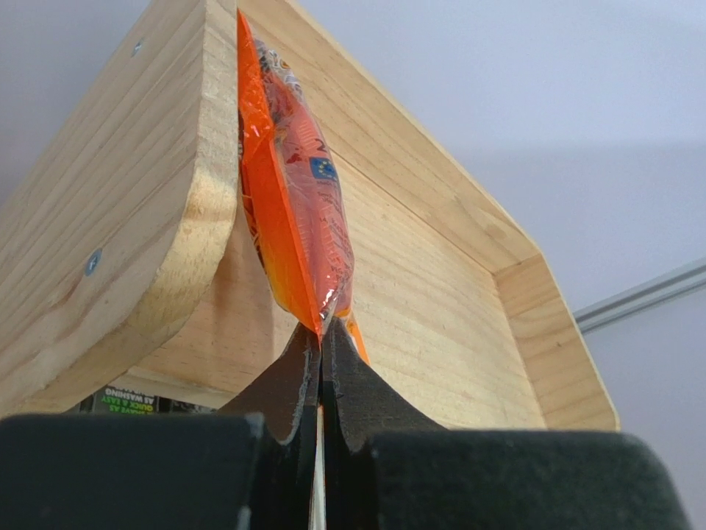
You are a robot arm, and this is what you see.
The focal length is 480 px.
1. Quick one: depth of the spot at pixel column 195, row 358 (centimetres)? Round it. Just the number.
16
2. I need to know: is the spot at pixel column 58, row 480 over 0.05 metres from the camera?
no
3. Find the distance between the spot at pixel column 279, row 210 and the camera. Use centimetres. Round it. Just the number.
14
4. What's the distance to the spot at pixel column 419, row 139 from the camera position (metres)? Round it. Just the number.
0.34
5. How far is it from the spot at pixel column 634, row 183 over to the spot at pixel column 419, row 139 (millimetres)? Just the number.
391
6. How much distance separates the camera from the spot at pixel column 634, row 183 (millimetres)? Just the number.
597
